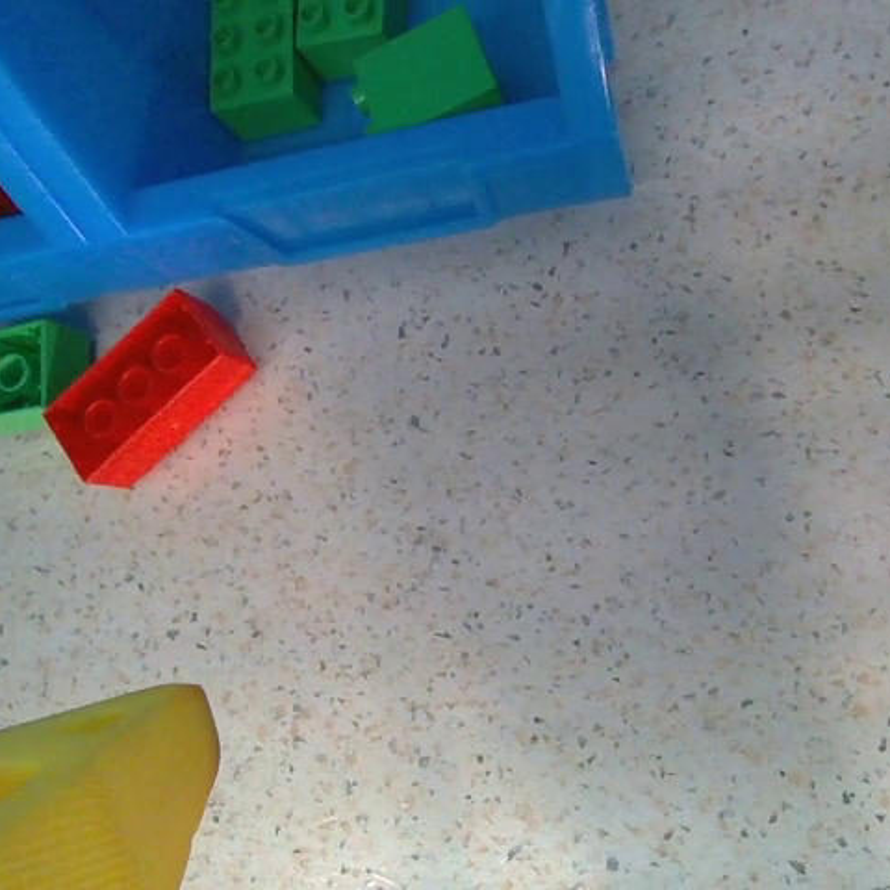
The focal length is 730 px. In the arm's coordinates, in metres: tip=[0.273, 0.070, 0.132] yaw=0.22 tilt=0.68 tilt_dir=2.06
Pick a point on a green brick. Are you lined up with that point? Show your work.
Green brick: pixel (431, 73)
Spot straight below the gripper: (644, 650)
Error right in the picture: about -0.055 m
Error up in the picture: about 0.168 m
Picture right, in the arm's axes = (cos(yaw), sin(yaw)) = (cos(0.22), sin(0.22)) = (0.976, 0.218)
Picture up, in the arm's axes = (-sin(yaw), cos(yaw)) = (-0.218, 0.976)
Move = error right * picture right + error up * picture up = -0.055 * (0.976, 0.218) + 0.168 * (-0.218, 0.976) = (-0.090, 0.152) m
New position = tip + move = (0.273, 0.070) + (-0.090, 0.152) = (0.183, 0.222) m
Distance to move = sqrt((-0.090)^2 + 0.152^2) = 0.177 m
Lined up (within 0.02 m)? 0.177 >= 0.02, so no
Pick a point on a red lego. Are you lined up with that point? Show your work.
Red lego: pixel (180, 362)
Spot straight below the gripper: (644, 650)
Error right in the picture: about -0.144 m
Error up in the picture: about 0.091 m
Picture right, in the arm's axes = (cos(yaw), sin(yaw)) = (cos(0.22), sin(0.22)) = (0.976, 0.218)
Picture up, in the arm's axes = (-sin(yaw), cos(yaw)) = (-0.218, 0.976)
Move = error right * picture right + error up * picture up = -0.144 * (0.976, 0.218) + 0.091 * (-0.218, 0.976) = (-0.160, 0.057) m
New position = tip + move = (0.273, 0.070) + (-0.160, 0.057) = (0.113, 0.127) m
Distance to move = sqrt((-0.160)^2 + 0.057^2) = 0.170 m
Lined up (within 0.02 m)? 0.170 >= 0.02, so no
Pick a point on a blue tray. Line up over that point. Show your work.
Blue tray: pixel (76, 93)
Spot straight below the gripper: (644, 650)
Error right in the picture: about -0.138 m
Error up in the picture: about 0.147 m
Picture right, in the arm's axes = (cos(yaw), sin(yaw)) = (cos(0.22), sin(0.22)) = (0.976, 0.218)
Picture up, in the arm's axes = (-sin(yaw), cos(yaw)) = (-0.218, 0.976)
Move = error right * picture right + error up * picture up = -0.138 * (0.976, 0.218) + 0.147 * (-0.218, 0.976) = (-0.167, 0.113) m
New position = tip + move = (0.273, 0.070) + (-0.167, 0.113) = (0.106, 0.183) m
Distance to move = sqrt((-0.167)^2 + 0.113^2) = 0.202 m
Already lined up (within 0.02 m)? 0.202 >= 0.02, so no
